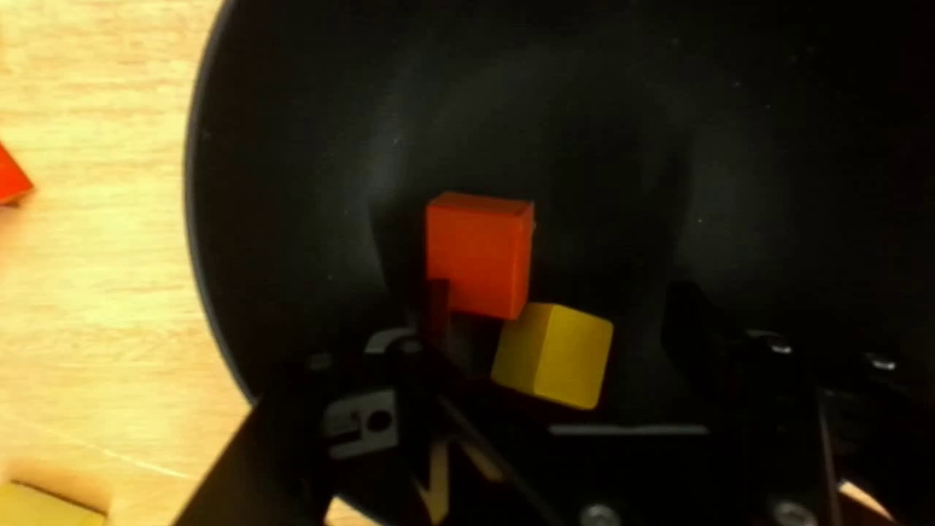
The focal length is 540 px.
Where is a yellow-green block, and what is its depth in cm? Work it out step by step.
Position in the image: (553, 349)
Endpoints: (500, 338), (605, 366)
Apparent span = √((605 − 500)² + (366 − 338)²) = 109 px
Actual span ≈ 3.2 cm
Distance = focal length × actual span ÷ apparent span = 540 × 3.2 ÷ 109 = 15.9 cm
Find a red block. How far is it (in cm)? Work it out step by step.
Position in the image: (478, 227)
Endpoints: (471, 312), (482, 196)
Apparent span = √((482 − 471)² + (312 − 196)²) = 117 px
Actual span ≈ 3.4 cm
Distance = focal length × actual span ÷ apparent span = 540 × 3.4 ÷ 117 = 15.7 cm
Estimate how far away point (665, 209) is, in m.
0.174
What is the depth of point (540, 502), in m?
0.070
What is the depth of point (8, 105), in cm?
15.7
